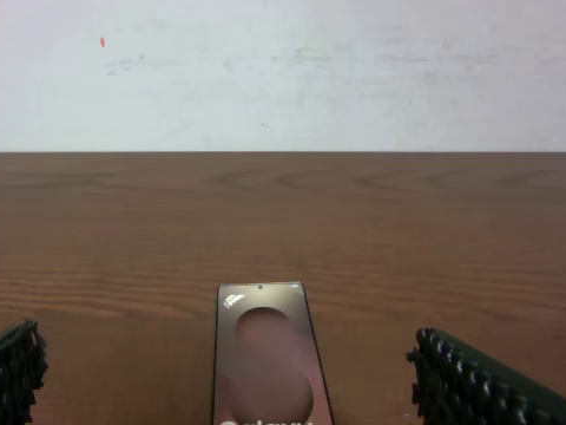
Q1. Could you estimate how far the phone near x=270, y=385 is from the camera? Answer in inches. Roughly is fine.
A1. ~10 inches

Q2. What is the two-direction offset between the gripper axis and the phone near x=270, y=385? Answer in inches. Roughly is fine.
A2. right: 1 inch / down: 6 inches

